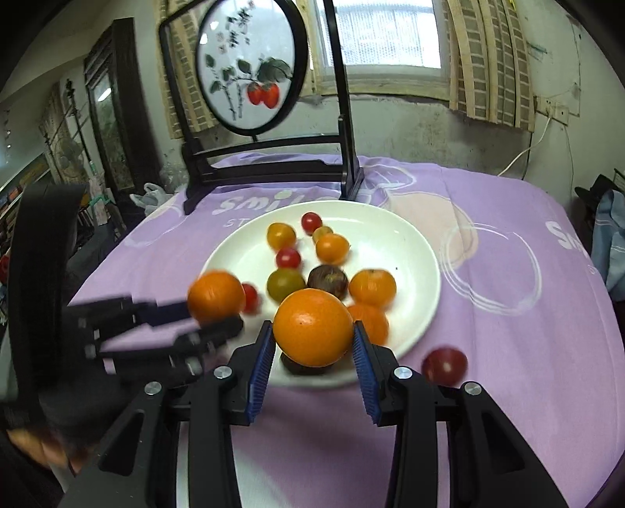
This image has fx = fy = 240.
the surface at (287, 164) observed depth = 40.7 centimeters.
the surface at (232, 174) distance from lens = 45.9 centimeters.
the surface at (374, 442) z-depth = 14.2 centimeters.
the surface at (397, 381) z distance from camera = 7.0 centimeters.
